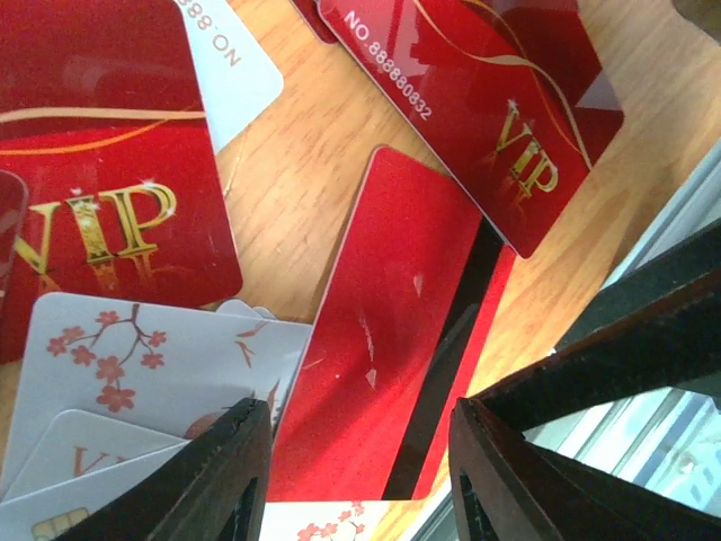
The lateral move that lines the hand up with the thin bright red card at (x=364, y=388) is 1 millimetre to the right.
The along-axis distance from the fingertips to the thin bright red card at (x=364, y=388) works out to 14 millimetres.
